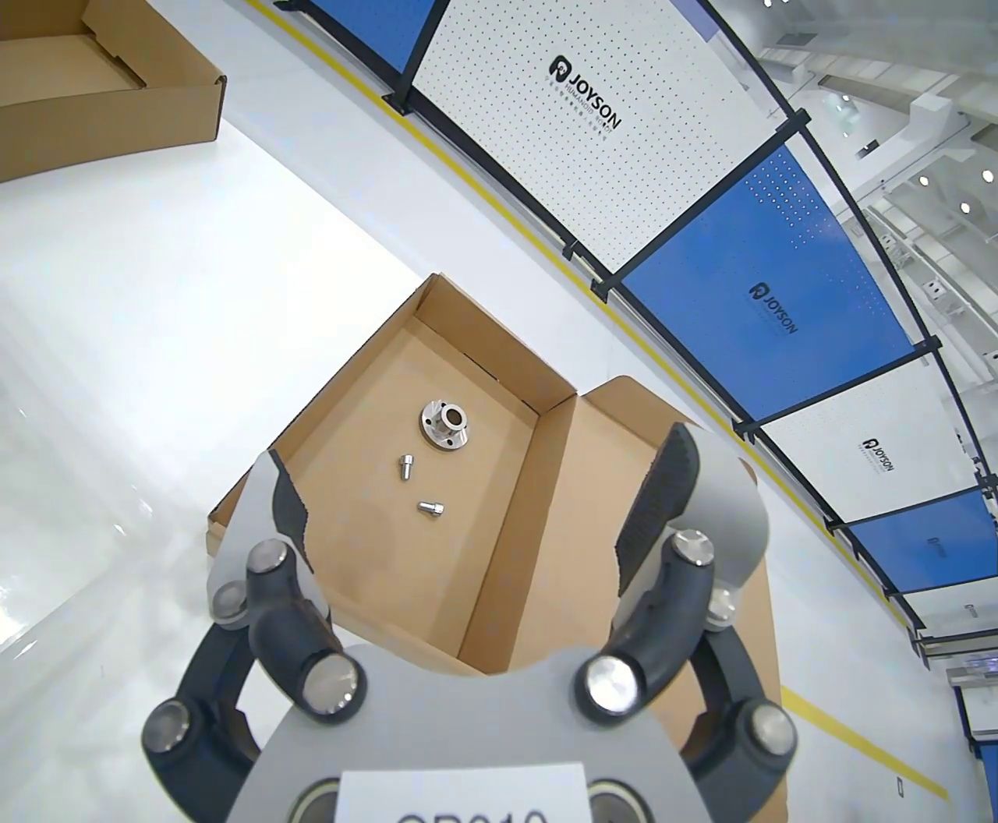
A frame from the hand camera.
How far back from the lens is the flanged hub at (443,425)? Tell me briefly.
Estimated at 35.4 centimetres.
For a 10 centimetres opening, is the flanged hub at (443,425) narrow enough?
Yes.
